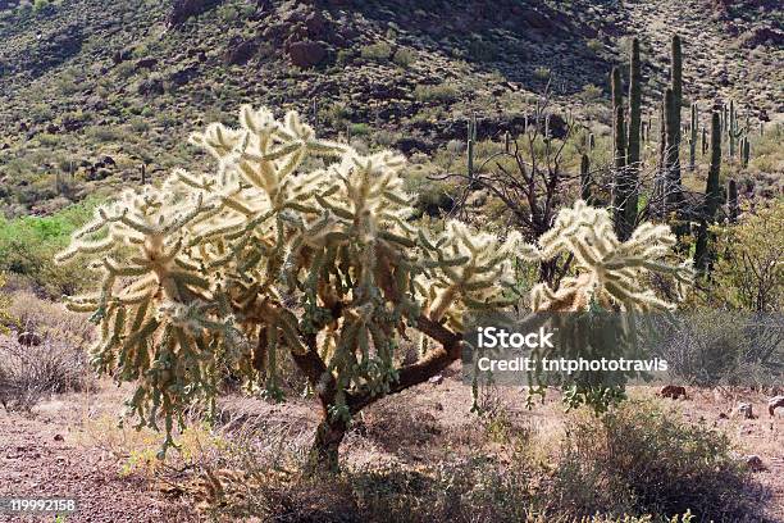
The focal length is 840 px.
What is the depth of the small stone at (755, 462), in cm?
709.8
